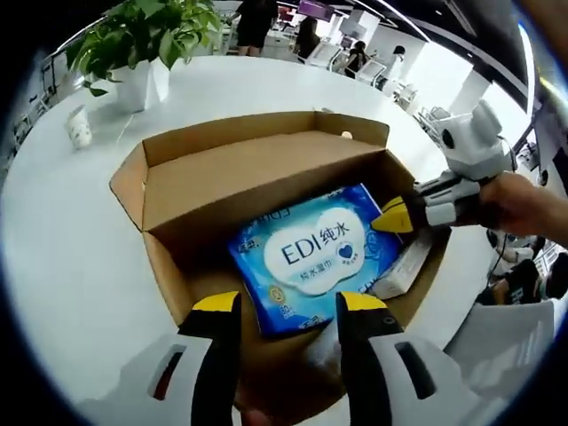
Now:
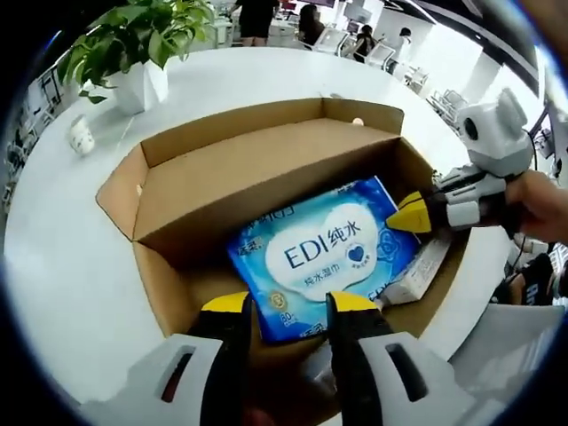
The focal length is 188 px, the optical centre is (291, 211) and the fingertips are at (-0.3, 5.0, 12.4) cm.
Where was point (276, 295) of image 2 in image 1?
[274, 289]
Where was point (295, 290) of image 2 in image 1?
[291, 285]
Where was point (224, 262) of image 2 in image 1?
[225, 258]
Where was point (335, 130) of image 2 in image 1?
[325, 141]
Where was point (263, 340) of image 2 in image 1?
[261, 333]
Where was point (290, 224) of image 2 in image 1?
[286, 224]
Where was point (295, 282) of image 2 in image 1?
[291, 277]
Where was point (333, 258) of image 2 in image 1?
[325, 255]
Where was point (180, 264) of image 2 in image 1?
[182, 259]
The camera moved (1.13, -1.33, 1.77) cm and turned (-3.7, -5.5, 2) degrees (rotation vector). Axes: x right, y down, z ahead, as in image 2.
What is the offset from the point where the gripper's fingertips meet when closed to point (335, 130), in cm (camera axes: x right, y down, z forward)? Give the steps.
Match in image 1: (325, 141)
Lens distortion: small
With the camera's turn undone = (325, 141) rotated by (3.7, 5.5, -2) degrees = (342, 124)
Parallax in x = 342 - 335 = 7 px, too small to triangulate
Depth ~ 21.7 cm
Right of the camera ~ 5.6 cm
Down from the camera ~ -10.3 cm
From the fingertips = (right, down, depth) - fingertips = (5.6, -10.3, 21.7) - (-0.3, 5.0, 12.4) = (5.9, -15.3, 9.3) cm
Between the fingers? no
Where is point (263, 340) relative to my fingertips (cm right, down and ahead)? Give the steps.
Match in image 1: (261, 333)
Lens distortion: too large to triangulate
Depth ~ 13.6 cm
Right of the camera ~ -2.5 cm
Down from the camera ~ 11.4 cm
From the fingertips = (right, down, depth) - fingertips = (-2.5, 11.4, 13.6) - (-0.3, 5.0, 12.4) = (-2.2, 6.4, 1.2) cm
Between the fingers? no
